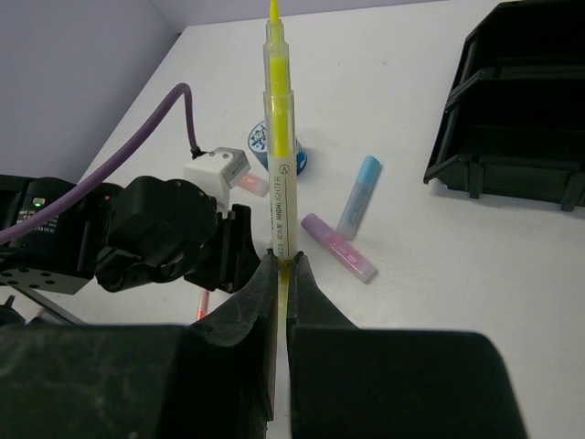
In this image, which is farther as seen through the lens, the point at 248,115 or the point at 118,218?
the point at 248,115

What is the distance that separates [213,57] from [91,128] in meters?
0.318

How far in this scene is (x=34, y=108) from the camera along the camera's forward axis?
0.703 m

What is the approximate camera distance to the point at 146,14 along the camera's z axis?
2.836 feet

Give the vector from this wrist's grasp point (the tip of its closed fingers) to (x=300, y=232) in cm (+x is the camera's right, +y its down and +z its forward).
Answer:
(0.5, 0.2, 33.6)

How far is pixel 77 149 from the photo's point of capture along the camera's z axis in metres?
0.784

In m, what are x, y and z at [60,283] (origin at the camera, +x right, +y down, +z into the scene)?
(-0.181, 0.050, 0.268)

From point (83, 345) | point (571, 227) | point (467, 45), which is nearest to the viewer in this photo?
point (83, 345)

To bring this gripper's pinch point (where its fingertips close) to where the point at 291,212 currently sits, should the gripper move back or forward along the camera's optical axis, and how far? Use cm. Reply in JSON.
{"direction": "back", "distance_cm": 2.1}

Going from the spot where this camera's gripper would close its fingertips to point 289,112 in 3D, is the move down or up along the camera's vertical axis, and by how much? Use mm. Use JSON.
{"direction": "up", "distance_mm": 52}

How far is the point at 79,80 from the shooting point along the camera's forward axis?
76.4cm

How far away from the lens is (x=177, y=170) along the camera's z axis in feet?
2.115

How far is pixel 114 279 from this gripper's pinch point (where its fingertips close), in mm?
210

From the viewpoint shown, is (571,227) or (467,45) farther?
(467,45)

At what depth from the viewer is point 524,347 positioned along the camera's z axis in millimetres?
332

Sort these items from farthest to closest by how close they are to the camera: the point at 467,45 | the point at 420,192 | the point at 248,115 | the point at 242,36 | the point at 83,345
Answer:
1. the point at 242,36
2. the point at 248,115
3. the point at 467,45
4. the point at 420,192
5. the point at 83,345

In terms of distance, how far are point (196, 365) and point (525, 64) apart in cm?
57.4

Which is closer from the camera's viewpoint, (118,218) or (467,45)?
(118,218)

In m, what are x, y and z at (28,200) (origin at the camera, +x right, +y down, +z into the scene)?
(-0.199, -0.012, 0.259)

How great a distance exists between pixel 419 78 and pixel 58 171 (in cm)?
73.8

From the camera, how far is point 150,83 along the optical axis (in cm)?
83.4

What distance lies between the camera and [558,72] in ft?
1.188

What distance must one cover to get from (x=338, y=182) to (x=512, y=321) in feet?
0.865

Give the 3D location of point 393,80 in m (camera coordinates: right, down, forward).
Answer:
(0.143, -0.209, 0.550)

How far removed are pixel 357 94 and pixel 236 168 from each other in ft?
0.954

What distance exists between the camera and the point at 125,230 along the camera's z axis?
25.4 centimetres

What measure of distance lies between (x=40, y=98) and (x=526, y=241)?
2.853 ft
